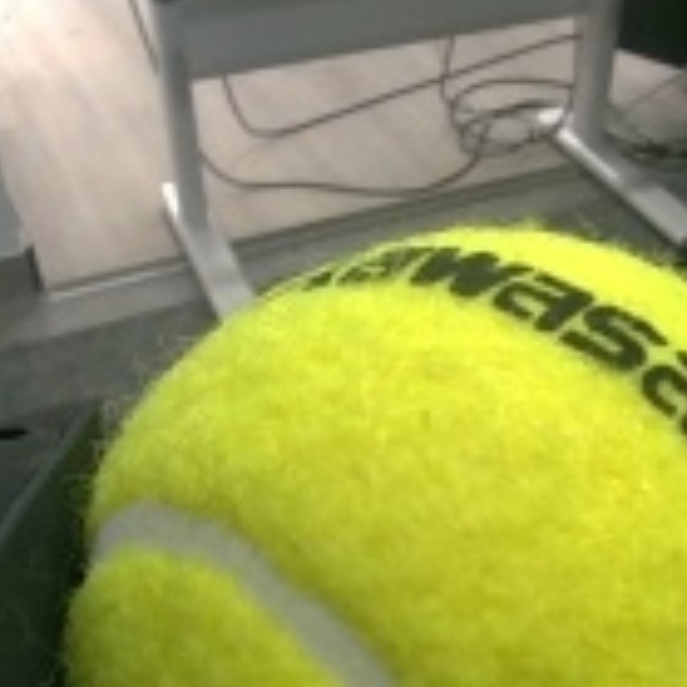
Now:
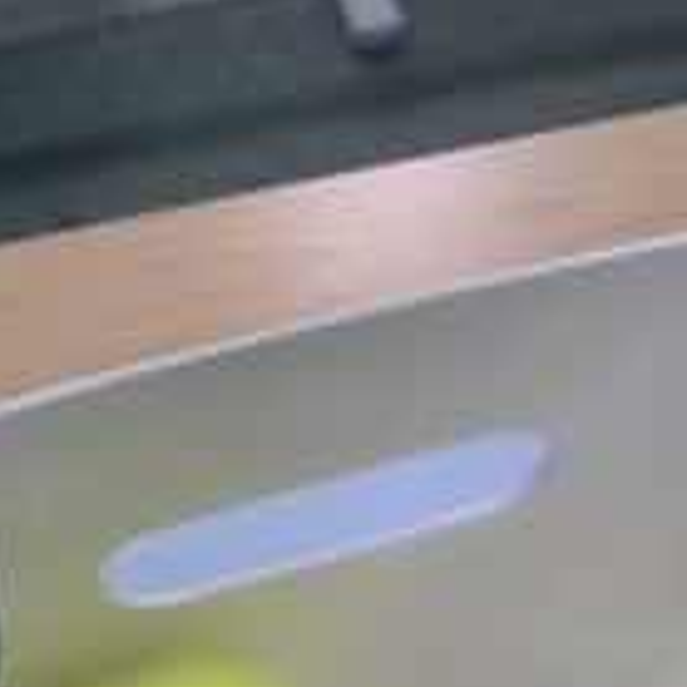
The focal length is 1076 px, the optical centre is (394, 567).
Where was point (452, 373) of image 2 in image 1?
hidden
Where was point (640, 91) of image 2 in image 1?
hidden
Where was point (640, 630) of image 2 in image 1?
out of view
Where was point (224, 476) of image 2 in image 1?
out of view
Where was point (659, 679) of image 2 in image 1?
out of view
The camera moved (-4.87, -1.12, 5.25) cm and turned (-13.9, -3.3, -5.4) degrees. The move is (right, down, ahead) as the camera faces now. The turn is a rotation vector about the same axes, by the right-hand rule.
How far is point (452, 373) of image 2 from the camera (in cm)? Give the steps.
Match in image 1: hidden, so can't triangulate
Depth by eye: about 17.0 cm
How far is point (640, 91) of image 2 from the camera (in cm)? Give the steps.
Match in image 1: hidden, so can't triangulate
Depth by eye: about 141.0 cm
